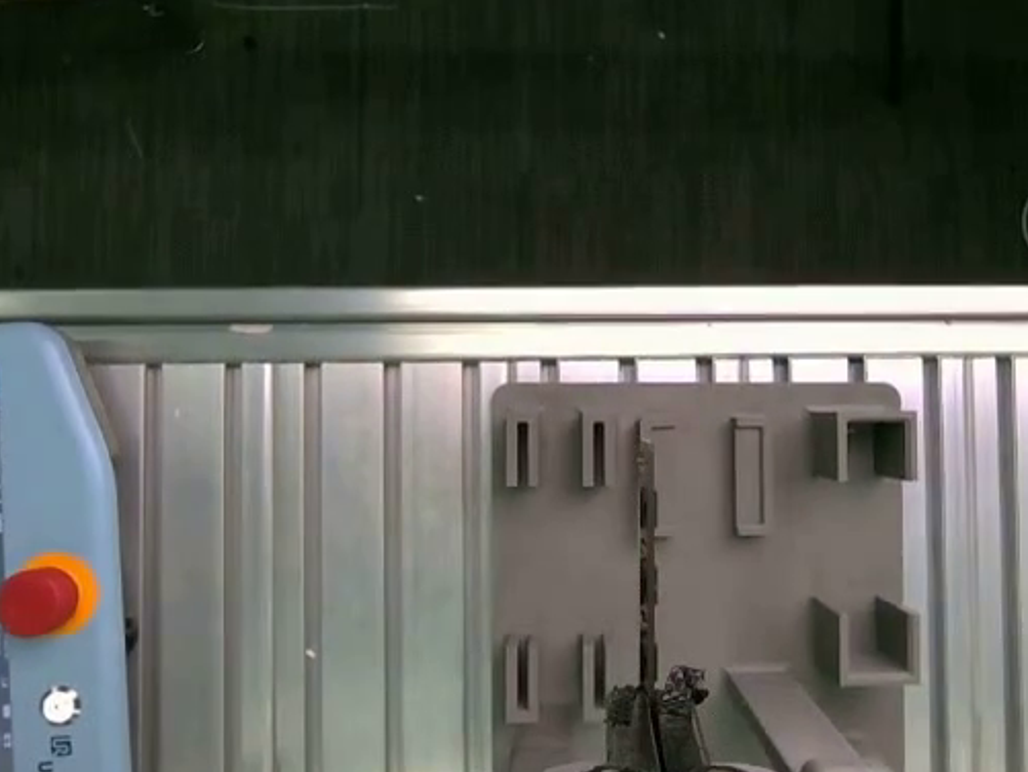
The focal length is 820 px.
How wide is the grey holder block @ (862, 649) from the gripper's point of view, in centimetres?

4.7 cm

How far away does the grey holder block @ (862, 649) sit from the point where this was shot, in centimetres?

40.7 cm

